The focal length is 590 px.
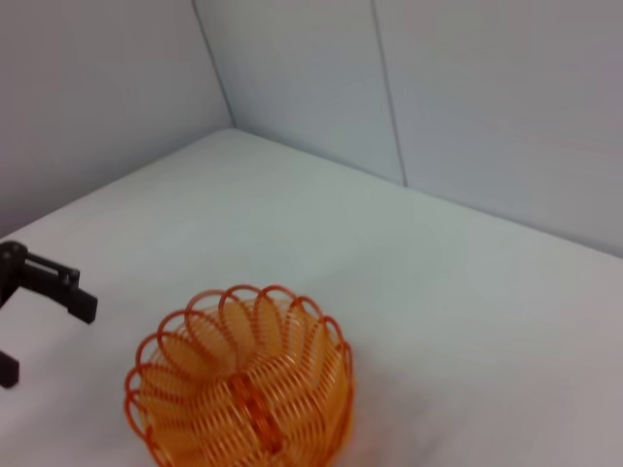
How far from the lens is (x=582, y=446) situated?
320 millimetres

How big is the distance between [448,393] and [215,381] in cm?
16.2

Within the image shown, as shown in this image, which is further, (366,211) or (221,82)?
(221,82)

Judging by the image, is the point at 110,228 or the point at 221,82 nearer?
the point at 110,228

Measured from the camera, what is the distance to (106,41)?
769mm

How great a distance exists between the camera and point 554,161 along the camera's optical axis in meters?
0.436

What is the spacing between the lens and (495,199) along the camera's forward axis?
0.506m

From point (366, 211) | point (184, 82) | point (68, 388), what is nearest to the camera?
point (68, 388)

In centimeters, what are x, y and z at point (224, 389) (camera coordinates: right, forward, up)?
(-6.6, 41.6, -10.9)

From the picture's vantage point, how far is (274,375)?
415 mm

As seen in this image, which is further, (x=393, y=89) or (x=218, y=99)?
(x=218, y=99)

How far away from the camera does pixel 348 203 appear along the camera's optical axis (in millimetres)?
607

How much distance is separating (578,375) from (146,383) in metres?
0.278

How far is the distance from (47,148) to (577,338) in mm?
676

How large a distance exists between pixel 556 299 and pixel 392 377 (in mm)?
129

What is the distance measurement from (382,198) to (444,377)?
0.823 ft

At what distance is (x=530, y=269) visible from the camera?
0.448 metres

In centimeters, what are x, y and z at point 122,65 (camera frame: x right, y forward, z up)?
(-26.0, 79.0, 22.5)

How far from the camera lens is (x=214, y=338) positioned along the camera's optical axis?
1.433ft

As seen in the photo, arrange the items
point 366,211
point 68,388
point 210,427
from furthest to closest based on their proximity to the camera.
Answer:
point 366,211 → point 68,388 → point 210,427

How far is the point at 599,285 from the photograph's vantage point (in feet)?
1.363

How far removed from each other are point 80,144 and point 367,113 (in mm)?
419

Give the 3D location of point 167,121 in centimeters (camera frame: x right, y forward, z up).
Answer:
(-21.5, 85.0, 16.4)
